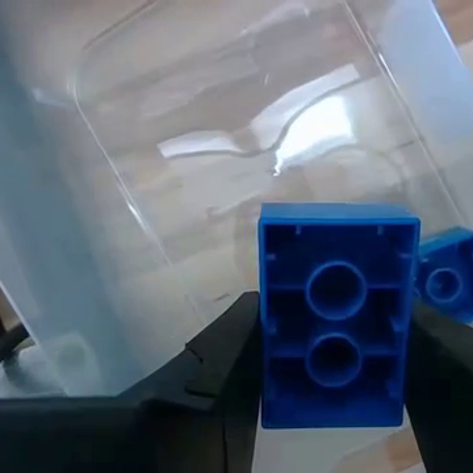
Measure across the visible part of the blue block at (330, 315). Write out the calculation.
True span: about 3.1 cm
Edges: (262, 315), (409, 315)
Apparent span = 409 - 262 = 147 px
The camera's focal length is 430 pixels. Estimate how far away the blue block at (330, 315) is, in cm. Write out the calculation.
Depth = focal length * true span / apparent span = 430 * 3.1 / 147 = 9.1 cm
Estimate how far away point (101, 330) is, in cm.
17.7
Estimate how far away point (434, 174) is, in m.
0.18
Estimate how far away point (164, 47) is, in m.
0.18
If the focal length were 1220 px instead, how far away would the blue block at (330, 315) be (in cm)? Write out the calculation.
Depth = focal length * true span / apparent span = 1220 * 3.1 / 147 = 25.7 cm
